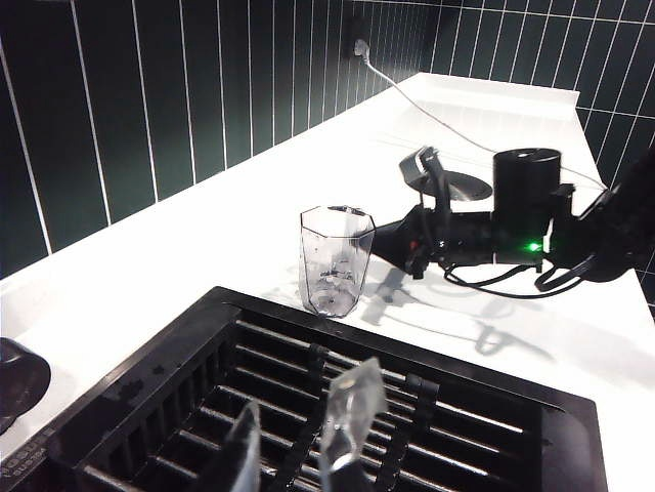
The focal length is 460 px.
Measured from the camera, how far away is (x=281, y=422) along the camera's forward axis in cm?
45.9

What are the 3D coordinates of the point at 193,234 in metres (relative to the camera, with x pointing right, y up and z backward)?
(-0.197, 0.018, -0.643)

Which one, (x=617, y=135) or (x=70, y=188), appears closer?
(x=70, y=188)

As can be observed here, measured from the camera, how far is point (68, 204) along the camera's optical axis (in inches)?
18.32

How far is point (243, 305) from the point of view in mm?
497

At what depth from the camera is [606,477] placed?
13.59 inches

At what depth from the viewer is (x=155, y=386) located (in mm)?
388

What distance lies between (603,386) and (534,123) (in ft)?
3.77

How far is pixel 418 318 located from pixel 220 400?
8.93 inches

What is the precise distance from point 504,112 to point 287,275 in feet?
4.10

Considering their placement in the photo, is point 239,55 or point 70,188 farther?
point 239,55

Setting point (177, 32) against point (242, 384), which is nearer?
point (242, 384)

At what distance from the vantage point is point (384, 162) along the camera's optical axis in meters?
0.99

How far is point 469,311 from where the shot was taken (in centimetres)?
53.8

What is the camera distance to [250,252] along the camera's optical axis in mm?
611

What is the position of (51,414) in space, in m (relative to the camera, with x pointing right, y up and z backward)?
(-0.221, -0.130, -0.363)

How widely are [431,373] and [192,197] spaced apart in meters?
0.39

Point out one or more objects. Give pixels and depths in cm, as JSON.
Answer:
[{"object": "ribbed dark rack", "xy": [307, 401], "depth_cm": 47.9}]
